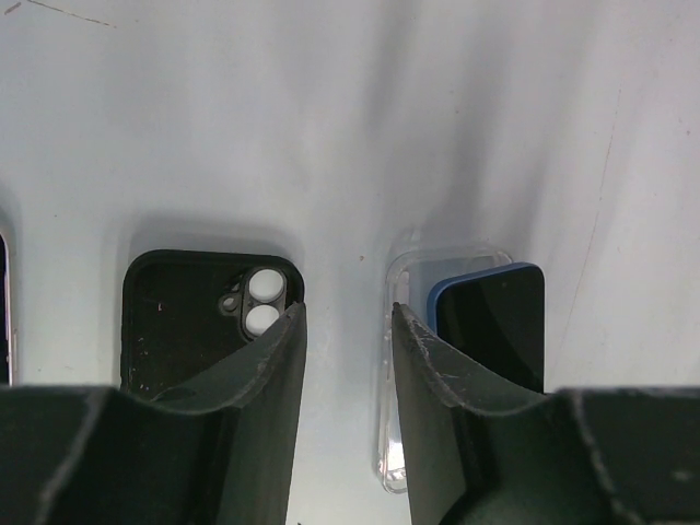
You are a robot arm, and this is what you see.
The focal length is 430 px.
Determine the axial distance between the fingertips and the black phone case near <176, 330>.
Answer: 0.015 metres
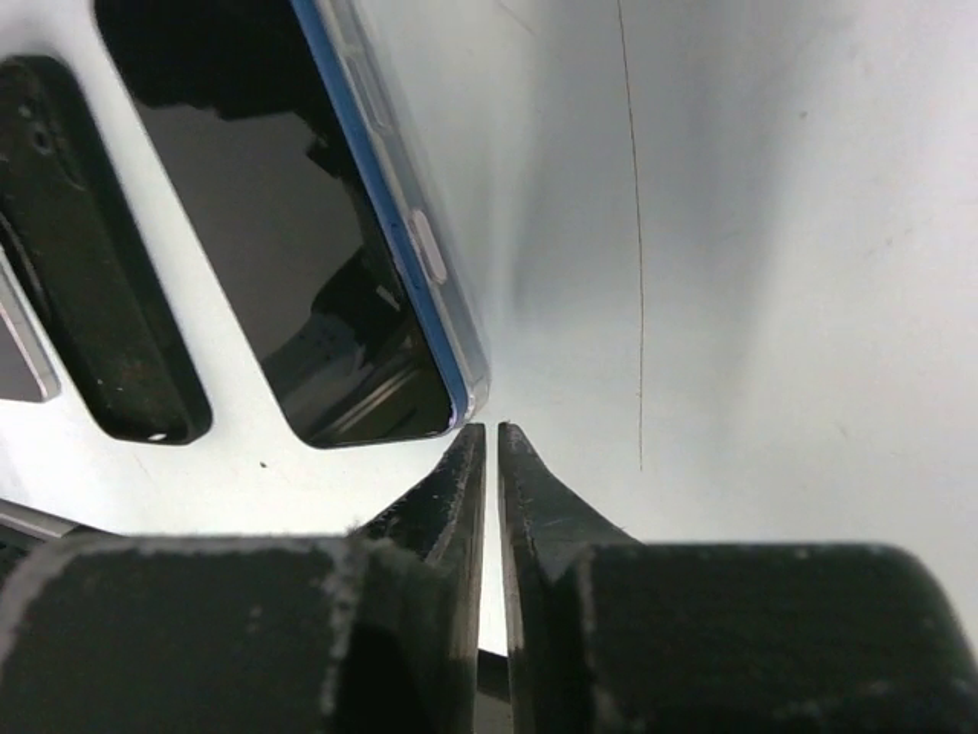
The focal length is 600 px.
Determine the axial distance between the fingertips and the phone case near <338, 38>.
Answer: 0.070 metres
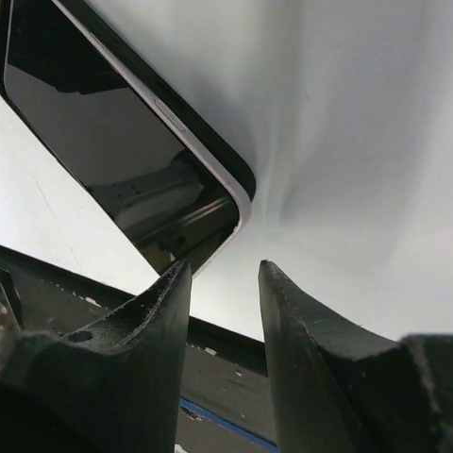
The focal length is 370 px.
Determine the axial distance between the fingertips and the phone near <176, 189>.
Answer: 0.033 metres
